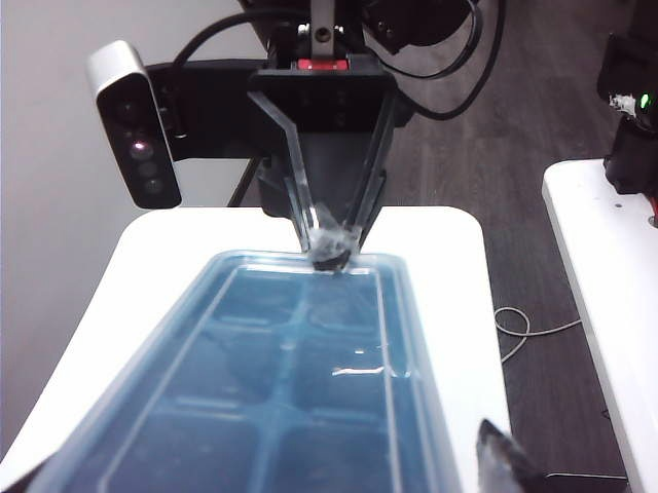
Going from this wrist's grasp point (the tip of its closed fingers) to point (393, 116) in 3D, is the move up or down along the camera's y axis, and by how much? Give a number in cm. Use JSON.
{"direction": "up", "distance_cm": 9.2}

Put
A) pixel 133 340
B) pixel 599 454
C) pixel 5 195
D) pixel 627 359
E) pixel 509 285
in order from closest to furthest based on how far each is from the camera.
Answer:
pixel 627 359, pixel 133 340, pixel 5 195, pixel 599 454, pixel 509 285

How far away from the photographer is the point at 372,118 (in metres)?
0.194

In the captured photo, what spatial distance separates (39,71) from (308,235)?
0.928m

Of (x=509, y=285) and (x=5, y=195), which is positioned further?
(x=509, y=285)

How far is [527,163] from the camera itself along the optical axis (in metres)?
1.809

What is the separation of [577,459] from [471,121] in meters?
1.418

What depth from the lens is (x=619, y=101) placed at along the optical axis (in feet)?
1.352

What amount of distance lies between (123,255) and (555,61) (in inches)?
96.16

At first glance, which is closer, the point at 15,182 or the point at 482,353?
the point at 482,353

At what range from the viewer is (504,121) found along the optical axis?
2.027 metres

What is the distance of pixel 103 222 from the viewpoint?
1.039 meters

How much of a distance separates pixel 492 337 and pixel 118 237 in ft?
3.046

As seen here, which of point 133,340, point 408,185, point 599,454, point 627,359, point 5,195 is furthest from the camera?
point 408,185

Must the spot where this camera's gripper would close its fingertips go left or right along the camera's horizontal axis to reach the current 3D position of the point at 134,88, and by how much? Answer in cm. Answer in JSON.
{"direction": "left", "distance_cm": 7.7}

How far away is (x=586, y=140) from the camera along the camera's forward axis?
6.182 feet

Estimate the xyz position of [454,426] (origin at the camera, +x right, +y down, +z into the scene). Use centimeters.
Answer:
(9.7, 14.9, 39.0)

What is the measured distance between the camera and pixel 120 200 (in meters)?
1.096

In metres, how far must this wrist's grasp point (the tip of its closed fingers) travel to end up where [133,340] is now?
0.455

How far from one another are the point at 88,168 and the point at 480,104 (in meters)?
1.729

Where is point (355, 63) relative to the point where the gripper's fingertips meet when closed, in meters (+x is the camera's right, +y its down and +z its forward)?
(0.016, -0.113, 0.096)

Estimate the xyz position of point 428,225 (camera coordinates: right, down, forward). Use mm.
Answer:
(111, -27, 571)

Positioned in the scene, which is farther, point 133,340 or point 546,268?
point 546,268

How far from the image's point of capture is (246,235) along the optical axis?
1.959 feet

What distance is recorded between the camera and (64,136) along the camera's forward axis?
0.919 meters

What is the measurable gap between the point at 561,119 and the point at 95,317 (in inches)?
79.54

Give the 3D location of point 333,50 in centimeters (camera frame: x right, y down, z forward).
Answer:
(-0.2, -8.0, 19.1)
